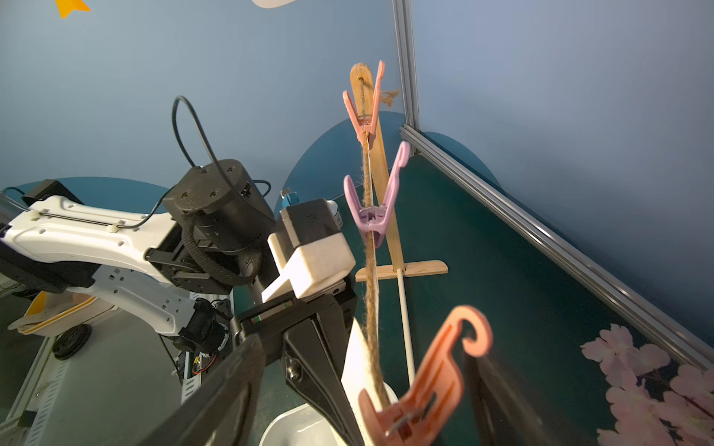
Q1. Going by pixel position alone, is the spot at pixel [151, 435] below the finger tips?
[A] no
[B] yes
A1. B

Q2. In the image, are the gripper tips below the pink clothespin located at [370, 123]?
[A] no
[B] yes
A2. B

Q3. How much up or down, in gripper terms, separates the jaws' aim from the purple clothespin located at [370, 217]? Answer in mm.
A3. up: 16 mm

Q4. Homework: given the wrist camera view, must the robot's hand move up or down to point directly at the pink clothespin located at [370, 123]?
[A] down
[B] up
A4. B

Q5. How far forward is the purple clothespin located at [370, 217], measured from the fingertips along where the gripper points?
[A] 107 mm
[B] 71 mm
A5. B

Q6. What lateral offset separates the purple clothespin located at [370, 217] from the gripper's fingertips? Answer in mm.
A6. right: 7 mm

